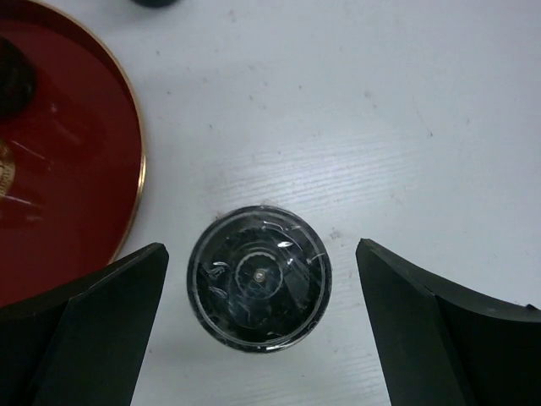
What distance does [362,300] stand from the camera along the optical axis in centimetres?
27.1

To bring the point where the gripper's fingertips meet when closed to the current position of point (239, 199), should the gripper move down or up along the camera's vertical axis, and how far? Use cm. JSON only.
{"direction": "up", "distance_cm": 2.5}

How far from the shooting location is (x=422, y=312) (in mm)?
84

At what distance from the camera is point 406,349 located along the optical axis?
3.78 inches

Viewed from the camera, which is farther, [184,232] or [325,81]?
[325,81]

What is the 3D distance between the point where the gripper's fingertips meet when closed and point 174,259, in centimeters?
14.4

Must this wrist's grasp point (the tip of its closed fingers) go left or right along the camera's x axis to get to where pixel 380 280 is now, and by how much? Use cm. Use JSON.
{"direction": "right", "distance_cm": 4.3}

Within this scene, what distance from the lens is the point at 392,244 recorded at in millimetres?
280

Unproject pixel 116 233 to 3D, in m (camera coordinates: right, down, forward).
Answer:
(-0.126, 0.022, 0.268)

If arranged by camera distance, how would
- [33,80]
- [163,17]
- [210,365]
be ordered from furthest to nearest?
[163,17] > [33,80] > [210,365]

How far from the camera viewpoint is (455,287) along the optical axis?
3.55 inches

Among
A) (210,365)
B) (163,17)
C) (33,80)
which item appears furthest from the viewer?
(163,17)

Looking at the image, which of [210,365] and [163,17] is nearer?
[210,365]

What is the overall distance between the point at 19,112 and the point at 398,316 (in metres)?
0.331

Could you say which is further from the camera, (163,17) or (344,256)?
(163,17)

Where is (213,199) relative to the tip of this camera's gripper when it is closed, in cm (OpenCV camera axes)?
(-4.4, -2.5, 13.1)

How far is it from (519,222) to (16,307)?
0.348m

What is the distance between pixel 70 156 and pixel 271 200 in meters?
0.174

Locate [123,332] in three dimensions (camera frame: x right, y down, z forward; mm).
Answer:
(-48, 41, 107)

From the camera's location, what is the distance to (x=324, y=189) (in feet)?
0.935

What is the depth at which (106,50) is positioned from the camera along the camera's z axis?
0.878ft

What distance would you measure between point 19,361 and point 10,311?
0.061 feet

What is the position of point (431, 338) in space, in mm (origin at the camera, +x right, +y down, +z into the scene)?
(39, 32, 80)

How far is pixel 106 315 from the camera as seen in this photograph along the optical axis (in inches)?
3.81

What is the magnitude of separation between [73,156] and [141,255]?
0.201 meters

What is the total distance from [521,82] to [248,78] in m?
0.257

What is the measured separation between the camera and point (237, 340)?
0.142m
